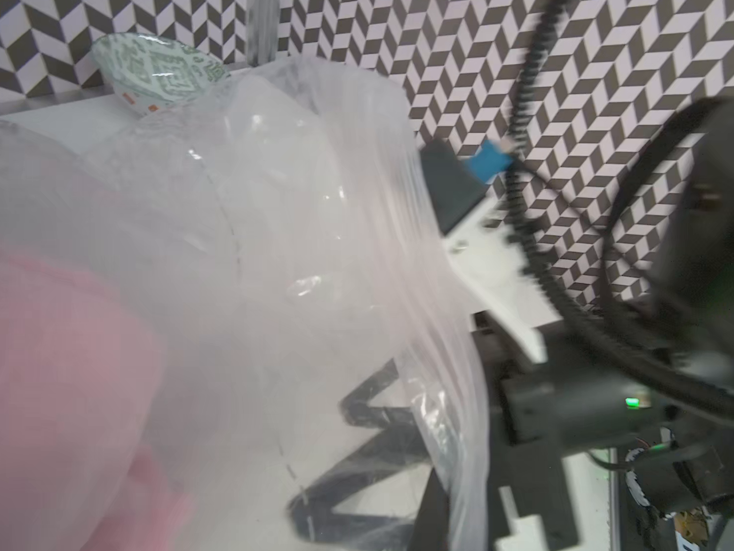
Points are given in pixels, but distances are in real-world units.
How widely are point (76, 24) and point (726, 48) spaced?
72.9 centimetres

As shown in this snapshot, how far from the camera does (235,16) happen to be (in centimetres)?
55.2

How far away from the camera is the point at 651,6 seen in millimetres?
344

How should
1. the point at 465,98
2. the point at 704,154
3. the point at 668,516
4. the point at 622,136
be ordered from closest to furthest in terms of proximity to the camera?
the point at 704,154 < the point at 668,516 < the point at 622,136 < the point at 465,98

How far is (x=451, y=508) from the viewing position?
0.071 m

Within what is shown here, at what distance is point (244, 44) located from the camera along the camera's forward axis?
59.0 centimetres

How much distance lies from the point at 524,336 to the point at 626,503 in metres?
0.366

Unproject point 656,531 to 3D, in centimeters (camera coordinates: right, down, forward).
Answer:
(29.8, 24.8, 29.9)

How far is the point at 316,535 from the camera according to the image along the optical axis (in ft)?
0.411

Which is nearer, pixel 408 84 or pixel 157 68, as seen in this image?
pixel 157 68

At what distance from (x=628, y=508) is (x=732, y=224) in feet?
1.254

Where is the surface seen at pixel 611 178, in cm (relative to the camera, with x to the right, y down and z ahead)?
(36.5, -13.5, 44.5)

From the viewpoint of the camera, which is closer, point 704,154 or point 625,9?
point 704,154

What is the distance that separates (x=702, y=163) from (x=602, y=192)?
0.458 metres

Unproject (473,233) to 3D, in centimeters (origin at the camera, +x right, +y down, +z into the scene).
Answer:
(3.8, -1.4, 11.2)

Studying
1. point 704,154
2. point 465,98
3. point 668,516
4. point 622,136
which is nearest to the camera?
point 704,154

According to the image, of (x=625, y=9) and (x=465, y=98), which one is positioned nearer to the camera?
(x=625, y=9)

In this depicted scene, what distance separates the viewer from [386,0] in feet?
1.632

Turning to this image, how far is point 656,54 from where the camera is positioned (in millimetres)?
359

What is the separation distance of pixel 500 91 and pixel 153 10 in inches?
18.34

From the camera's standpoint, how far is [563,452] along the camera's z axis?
4.36 inches

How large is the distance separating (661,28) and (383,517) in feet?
1.801

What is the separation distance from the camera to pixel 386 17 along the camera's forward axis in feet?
1.666
